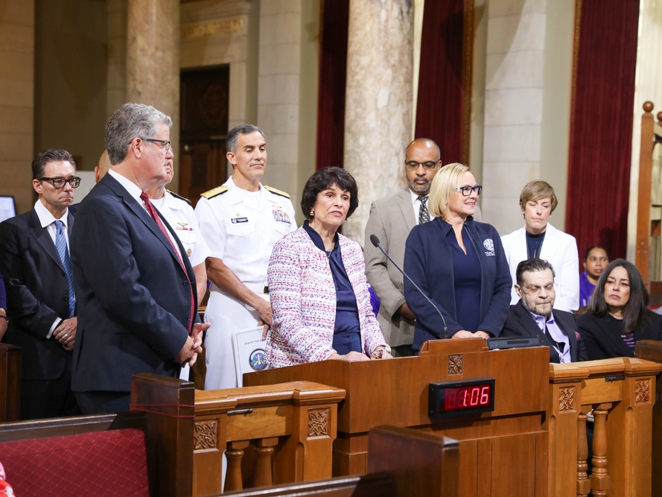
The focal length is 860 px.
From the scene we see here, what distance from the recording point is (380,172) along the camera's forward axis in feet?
20.1

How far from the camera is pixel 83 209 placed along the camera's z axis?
247cm

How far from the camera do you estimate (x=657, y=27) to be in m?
7.69

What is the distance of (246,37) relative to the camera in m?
8.87

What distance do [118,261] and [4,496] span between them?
0.82 meters

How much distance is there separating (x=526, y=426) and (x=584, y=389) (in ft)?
1.00

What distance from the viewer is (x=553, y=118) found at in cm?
711

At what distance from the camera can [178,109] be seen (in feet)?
25.7

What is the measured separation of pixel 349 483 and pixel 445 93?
6212 mm

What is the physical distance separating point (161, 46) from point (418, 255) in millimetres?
5048

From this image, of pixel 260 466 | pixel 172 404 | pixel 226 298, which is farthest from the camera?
pixel 226 298

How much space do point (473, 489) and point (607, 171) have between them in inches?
193

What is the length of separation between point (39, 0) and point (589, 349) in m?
8.03

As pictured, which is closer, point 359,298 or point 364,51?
point 359,298

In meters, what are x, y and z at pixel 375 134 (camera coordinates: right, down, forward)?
(0.32, -0.81, 6.11)

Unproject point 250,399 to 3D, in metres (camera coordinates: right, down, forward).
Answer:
(-0.22, 0.42, 2.39)

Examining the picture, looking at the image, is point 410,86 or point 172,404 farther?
point 410,86

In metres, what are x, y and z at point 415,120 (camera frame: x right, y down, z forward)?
(0.76, -1.16, 7.82)

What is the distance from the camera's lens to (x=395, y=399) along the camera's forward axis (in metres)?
2.64

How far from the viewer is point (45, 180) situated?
346 centimetres

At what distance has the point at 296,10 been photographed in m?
8.39

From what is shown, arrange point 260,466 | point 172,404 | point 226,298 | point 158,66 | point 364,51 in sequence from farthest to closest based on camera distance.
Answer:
1. point 158,66
2. point 364,51
3. point 226,298
4. point 260,466
5. point 172,404

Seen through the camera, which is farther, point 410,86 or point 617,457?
point 410,86
